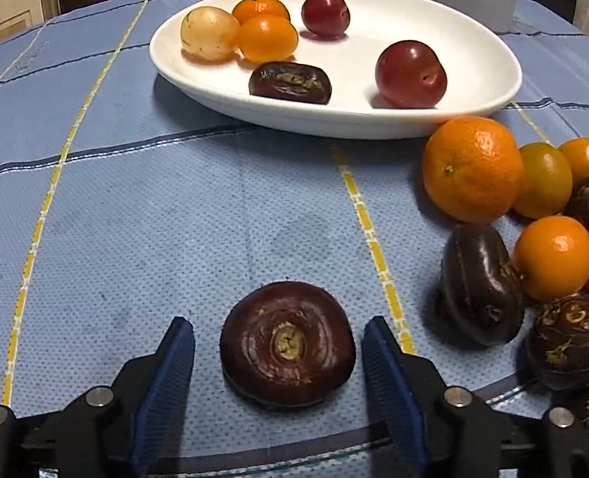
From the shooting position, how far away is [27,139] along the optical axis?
20.5 centimetres

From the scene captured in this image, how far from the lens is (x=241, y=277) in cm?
14.2

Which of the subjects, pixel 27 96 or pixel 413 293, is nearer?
pixel 413 293

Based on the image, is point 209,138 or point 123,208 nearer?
point 123,208

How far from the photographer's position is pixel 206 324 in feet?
0.426

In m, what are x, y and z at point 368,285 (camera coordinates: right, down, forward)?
(0.028, 0.018, 0.140)

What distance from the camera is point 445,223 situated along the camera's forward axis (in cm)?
15.9

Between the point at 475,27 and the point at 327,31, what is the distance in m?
0.126

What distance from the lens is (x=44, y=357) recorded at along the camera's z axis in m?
0.117

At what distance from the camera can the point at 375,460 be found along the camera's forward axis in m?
0.101

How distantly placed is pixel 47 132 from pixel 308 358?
0.230 metres

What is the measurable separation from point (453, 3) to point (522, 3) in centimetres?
24.5

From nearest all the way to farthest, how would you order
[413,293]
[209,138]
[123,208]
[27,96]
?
[413,293] < [123,208] < [209,138] < [27,96]

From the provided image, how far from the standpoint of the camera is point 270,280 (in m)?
0.141

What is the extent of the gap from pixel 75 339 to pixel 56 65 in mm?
305

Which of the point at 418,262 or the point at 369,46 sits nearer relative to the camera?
the point at 418,262

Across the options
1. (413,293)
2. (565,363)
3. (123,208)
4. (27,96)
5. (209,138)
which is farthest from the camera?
(27,96)

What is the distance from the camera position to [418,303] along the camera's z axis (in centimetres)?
13.5

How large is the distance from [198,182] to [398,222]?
0.095m

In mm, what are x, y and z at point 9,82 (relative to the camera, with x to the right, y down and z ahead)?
(-291, -162, 273)

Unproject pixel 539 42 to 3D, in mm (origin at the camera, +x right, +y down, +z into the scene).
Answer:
(306, -239, 336)

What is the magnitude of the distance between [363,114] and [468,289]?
0.082 metres

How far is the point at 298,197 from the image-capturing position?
0.548 feet
